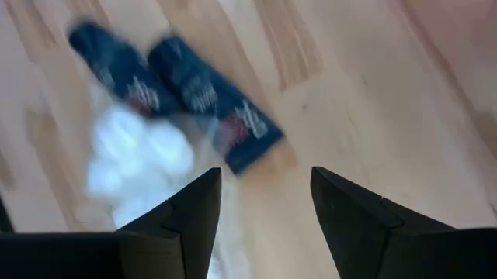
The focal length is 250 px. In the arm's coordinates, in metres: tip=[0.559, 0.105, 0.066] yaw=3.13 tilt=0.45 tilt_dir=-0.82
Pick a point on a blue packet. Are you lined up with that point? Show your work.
Blue packet: at (247, 132)
Spot straight below the gripper: (295, 163)
Gap right in the image ~ -0.030 m
Gap up in the image ~ 0.021 m
Image right, in the arm's axes = (cos(yaw), sin(yaw)) = (cos(3.13), sin(3.13)) = (-1.000, 0.012)
Image up, in the arm's axes = (-sin(yaw), cos(yaw)) = (-0.012, -1.000)
Move = gap right * image right + gap up * image up = -0.030 * (-1.000, 0.012) + 0.021 * (-0.012, -1.000) = (0.030, -0.021) m
New position = tip + move = (0.559, 0.105) + (0.030, -0.021) = (0.589, 0.084) m
Length of the move = sqrt(0.030**2 + (-0.021)**2) = 0.037 m
Lined up (within 0.02 m)? 0.037 >= 0.02, so no
